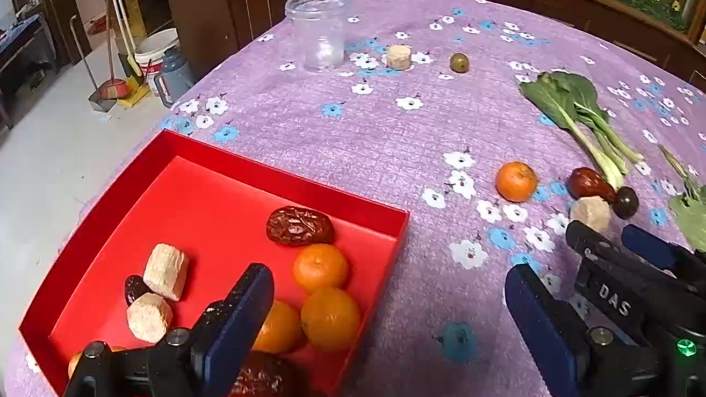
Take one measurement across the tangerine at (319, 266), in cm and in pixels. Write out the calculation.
True size ≈ 3.4 cm
Edge pixels: (292, 272), (347, 261)
Apparent size = √((347 - 292)² + (272 - 261)²) = 56 px
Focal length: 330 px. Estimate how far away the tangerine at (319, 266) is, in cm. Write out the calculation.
Depth = focal length · true size / apparent size = 330 · 3.4 / 56 = 20.0 cm
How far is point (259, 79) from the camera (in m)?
0.356
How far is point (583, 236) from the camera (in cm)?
18.2
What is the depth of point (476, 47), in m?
0.436
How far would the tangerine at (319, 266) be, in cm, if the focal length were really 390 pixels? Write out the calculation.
Depth = focal length · true size / apparent size = 390 · 3.4 / 56 = 23.7 cm
